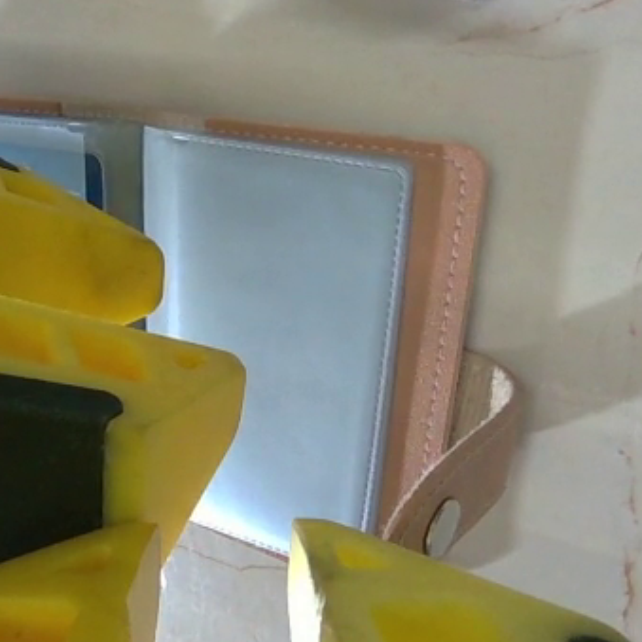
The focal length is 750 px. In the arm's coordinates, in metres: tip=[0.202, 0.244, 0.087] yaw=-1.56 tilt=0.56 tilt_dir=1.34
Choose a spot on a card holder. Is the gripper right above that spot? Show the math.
Card holder: pixel (319, 249)
Where the gripper would land: (397, 367)
Error right in the image: about -0.018 m
Error up in the image: about 0.021 m
Image right, in the arm's axes = (cos(yaw), sin(yaw)) = (cos(-1.56), sin(-1.56)) = (0.011, -1.000)
Image up, in the arm's axes = (-sin(yaw), cos(yaw)) = (1.000, 0.011)
Move = error right * image right + error up * image up = -0.018 * (0.011, -1.000) + 0.021 * (1.000, 0.011) = (0.021, 0.018) m
Goal = tip + move = (0.202, 0.244) + (0.021, 0.018) = (0.223, 0.262) m
Distance to move = sqrt(0.021^2 + 0.018^2) = 0.028 m
Lined up (within 0.02 m)? 0.028 >= 0.02, so no
